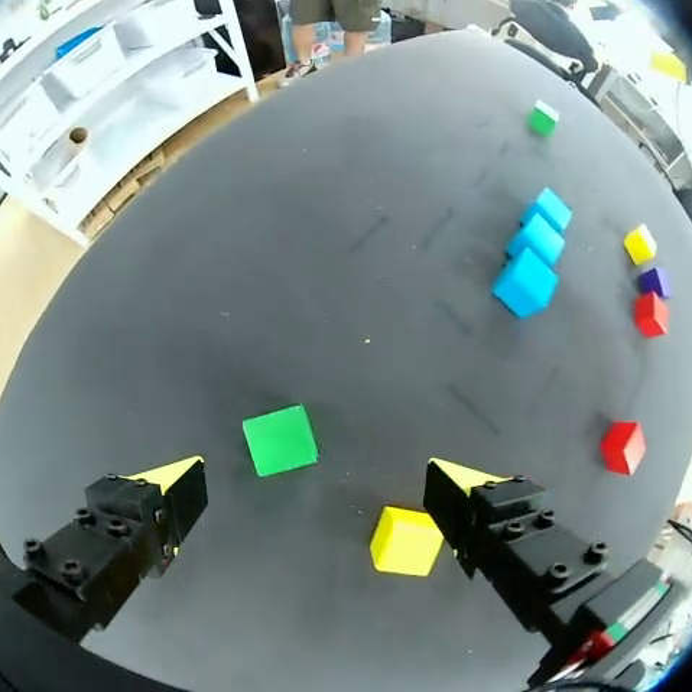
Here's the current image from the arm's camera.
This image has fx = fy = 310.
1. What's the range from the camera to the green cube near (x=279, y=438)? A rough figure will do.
6 inches.
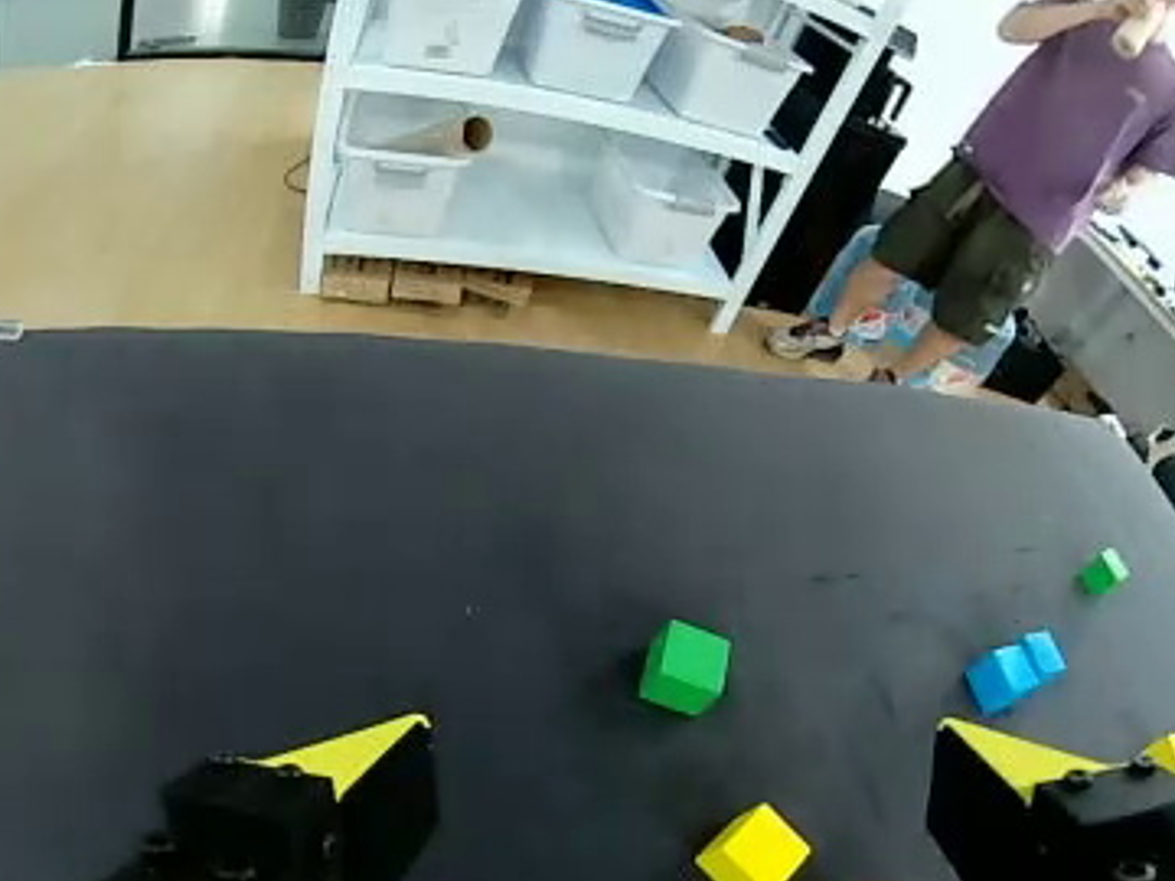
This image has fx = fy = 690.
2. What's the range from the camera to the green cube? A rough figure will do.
12 inches.
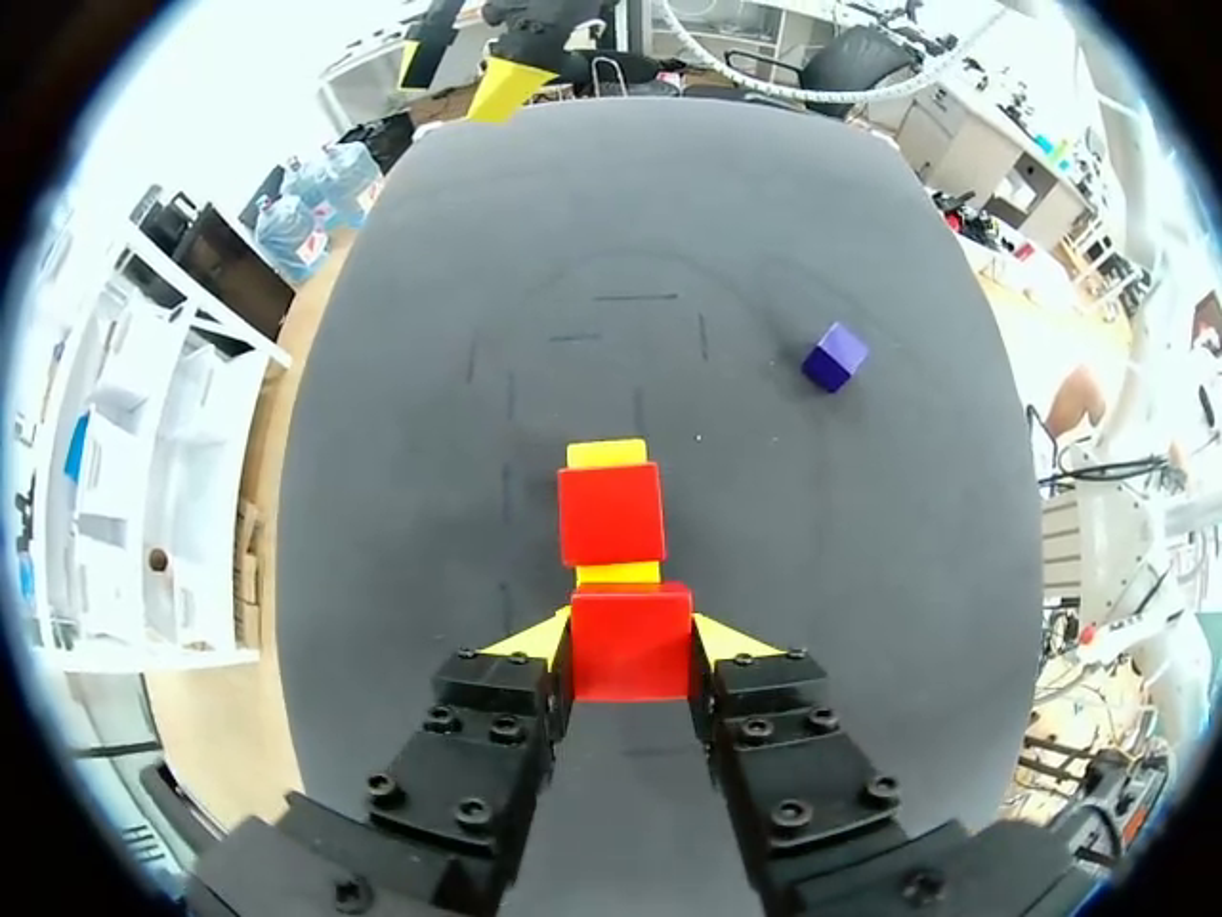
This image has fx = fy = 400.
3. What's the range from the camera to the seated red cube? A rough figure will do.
5 inches.
